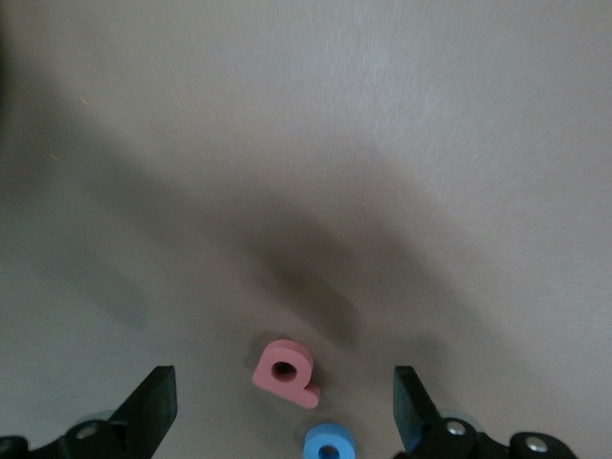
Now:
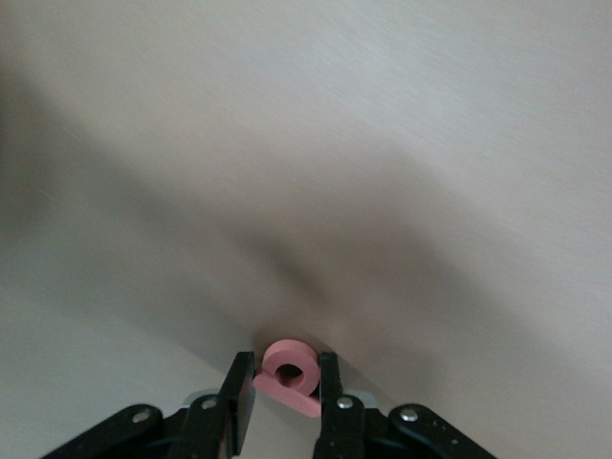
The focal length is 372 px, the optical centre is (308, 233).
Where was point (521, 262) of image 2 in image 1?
[483, 251]
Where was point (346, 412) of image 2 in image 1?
on the gripper
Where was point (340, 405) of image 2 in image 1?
on the gripper
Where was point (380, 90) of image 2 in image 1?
[373, 87]
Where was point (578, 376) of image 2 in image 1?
[522, 354]
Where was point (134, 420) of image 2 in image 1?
on the gripper
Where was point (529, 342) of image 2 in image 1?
[484, 323]
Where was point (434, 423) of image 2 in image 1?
on the gripper
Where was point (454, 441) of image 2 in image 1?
on the gripper
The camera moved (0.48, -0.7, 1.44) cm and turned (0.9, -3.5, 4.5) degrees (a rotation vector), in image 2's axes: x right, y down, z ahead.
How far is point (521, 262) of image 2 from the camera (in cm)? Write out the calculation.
Match in image 1: (483, 251)
Lens distortion: small
With the camera's turn undone = (483, 251) rotated by (-0.9, 3.5, -4.5) degrees = (513, 242)
Disparity in y = 242 - 262 = -20 px
Pixels from centre = 242 - 233 = 9 px
Depth = (focal length * move down - pixels from centre * move ahead) / disparity = (372 * (-0.7) - 9 * 1.44) / (-20) = (-260.4 - 12.96) / (-20) = -273.36 / (-20) = 13.7 cm
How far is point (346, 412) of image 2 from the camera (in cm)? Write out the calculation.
Match in image 1: it moves with the camera, so can't triangulate
Depth ≈ 11.2 cm
